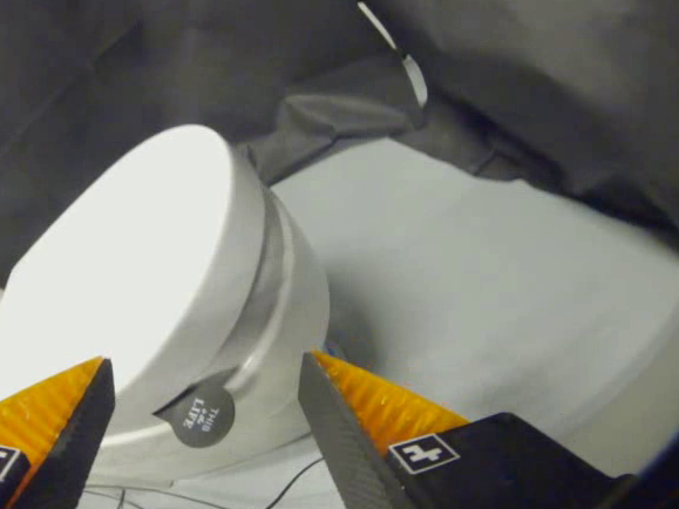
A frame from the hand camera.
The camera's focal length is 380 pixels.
Point (12, 93) lies at roughly 55.3 centimeters from the camera.
In this image, the depth of point (28, 245) is roughly 86.2 centimeters.
The distance from point (28, 245) to point (104, 134) is 48.8 centimeters.
